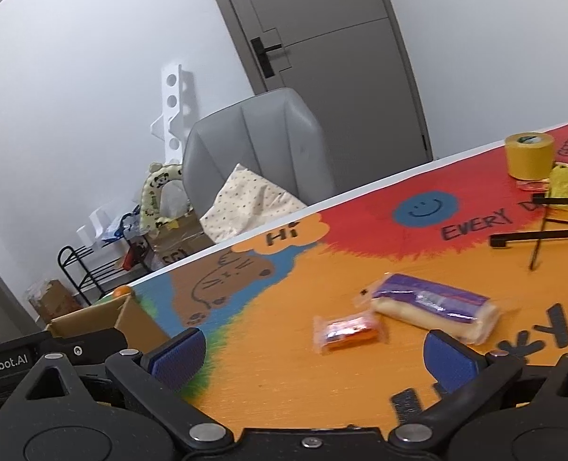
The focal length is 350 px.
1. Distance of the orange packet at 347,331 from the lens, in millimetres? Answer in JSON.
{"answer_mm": 305}
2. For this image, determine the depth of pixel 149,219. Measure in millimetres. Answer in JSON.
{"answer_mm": 1741}
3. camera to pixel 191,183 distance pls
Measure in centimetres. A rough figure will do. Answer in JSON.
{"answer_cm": 108}
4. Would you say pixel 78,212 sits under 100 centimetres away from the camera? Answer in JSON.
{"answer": false}
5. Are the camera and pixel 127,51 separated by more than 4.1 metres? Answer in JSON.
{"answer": false}
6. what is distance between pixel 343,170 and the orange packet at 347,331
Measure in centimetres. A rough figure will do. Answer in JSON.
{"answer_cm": 182}
